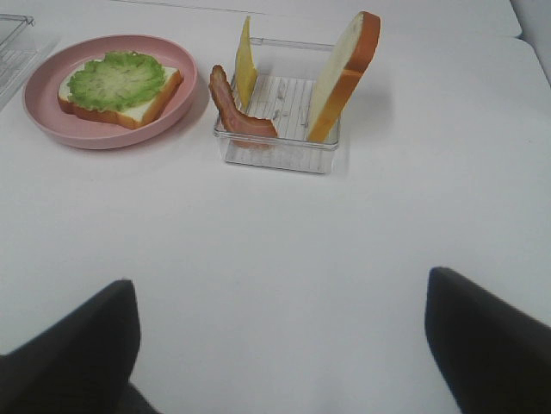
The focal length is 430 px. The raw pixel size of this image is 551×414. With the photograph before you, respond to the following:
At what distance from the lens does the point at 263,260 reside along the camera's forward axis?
0.402 metres

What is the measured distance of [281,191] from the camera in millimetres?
457

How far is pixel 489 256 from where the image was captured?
40.8 cm

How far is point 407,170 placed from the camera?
0.479 meters

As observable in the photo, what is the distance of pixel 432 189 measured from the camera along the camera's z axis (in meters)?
0.462

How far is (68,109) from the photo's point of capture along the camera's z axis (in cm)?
52.0

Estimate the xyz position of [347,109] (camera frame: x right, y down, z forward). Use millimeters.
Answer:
(91, -104, 546)

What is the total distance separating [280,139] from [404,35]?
33.7cm

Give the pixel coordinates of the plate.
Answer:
(52, 129)

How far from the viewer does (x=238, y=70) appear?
0.510 meters

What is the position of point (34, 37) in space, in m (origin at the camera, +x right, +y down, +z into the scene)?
(-0.355, -0.227, 0.643)

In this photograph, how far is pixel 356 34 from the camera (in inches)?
16.75

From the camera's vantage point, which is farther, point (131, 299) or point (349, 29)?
point (349, 29)

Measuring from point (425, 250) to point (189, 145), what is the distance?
0.281m

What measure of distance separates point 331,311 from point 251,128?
0.212m

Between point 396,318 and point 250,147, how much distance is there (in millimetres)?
222

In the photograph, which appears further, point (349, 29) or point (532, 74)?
point (532, 74)

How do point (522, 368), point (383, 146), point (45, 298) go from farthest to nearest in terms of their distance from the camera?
point (383, 146) → point (45, 298) → point (522, 368)
